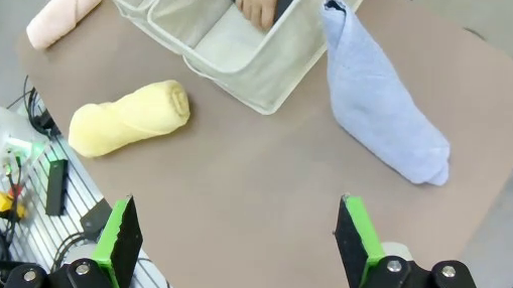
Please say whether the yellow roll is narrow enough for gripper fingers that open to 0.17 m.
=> yes
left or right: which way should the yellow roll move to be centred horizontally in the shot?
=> right
